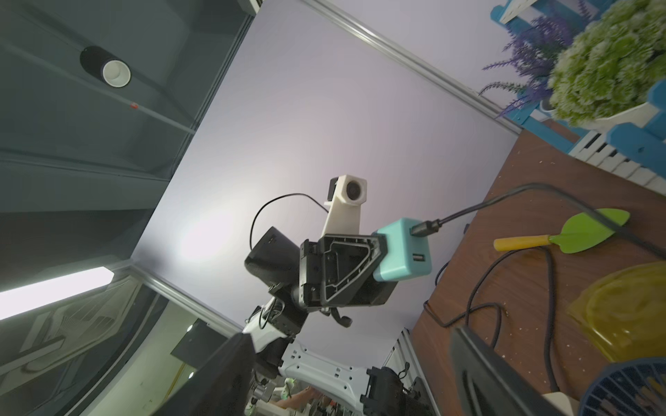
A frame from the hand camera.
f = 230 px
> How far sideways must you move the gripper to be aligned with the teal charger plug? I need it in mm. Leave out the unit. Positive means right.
44
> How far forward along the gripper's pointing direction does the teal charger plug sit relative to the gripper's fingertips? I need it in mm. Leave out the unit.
81
